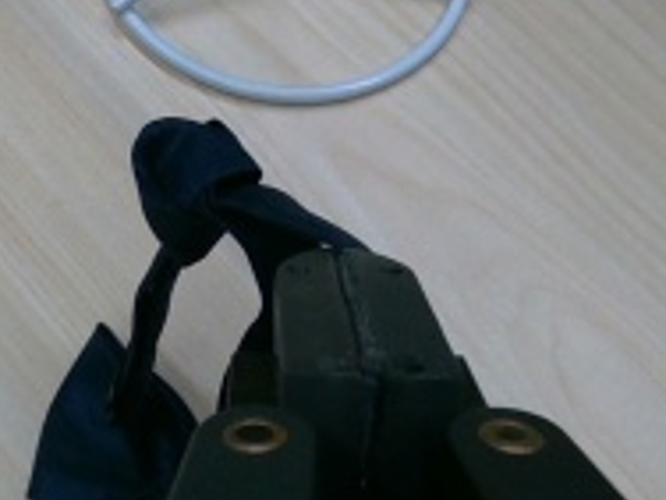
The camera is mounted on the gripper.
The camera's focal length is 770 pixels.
Along the viewing direction, how far away is the spot at pixel (154,423) in inches? Round it.
Answer:
8 inches
Along the viewing direction, how far away is the spot at pixel (611,225) in inches? Round it.
Answer:
10 inches
Along the viewing direction, how far away is the spot at pixel (150,413) in inches? Round it.
Answer:
8 inches
Along the viewing direction, how far away is the spot at pixel (639,374) in inches? Round it.
Answer:
9 inches
Along the viewing direction, how far away is the spot at pixel (373,44) in inches? Round it.
Answer:
10 inches
Along the viewing direction, how far away is the spot at pixel (33,423) in inches? Round it.
Answer:
8 inches
